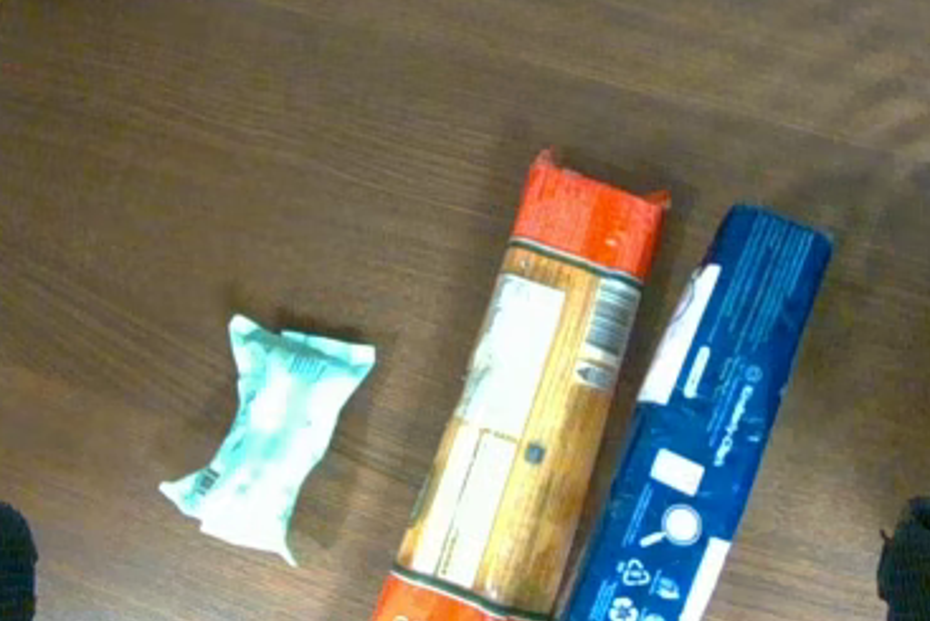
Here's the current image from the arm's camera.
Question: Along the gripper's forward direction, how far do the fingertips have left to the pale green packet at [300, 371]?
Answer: 12.0 in

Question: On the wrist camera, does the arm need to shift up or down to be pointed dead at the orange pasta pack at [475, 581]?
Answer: down

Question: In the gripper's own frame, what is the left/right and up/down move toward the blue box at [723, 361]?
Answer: right 4.3 in; down 5.7 in

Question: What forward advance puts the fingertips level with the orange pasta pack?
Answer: 8.8 in

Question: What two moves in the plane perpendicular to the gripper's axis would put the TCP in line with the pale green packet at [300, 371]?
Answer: left 4.1 in; down 7.1 in

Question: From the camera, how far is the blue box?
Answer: 15.4 in

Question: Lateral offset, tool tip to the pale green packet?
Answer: left 4.1 in

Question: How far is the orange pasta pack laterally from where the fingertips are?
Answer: left 0.3 in

